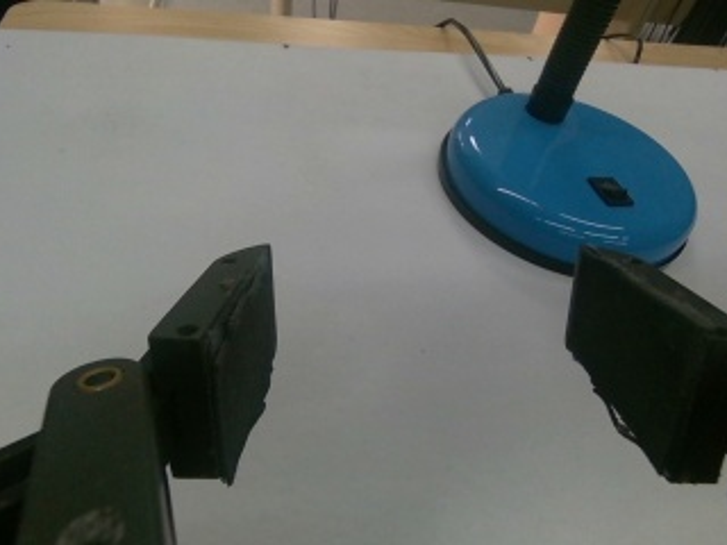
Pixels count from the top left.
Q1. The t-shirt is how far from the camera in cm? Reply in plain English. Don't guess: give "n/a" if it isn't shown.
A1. n/a

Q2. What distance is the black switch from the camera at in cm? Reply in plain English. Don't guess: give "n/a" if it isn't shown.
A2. From the viewpoint of this photo, the black switch is 24.2cm away.

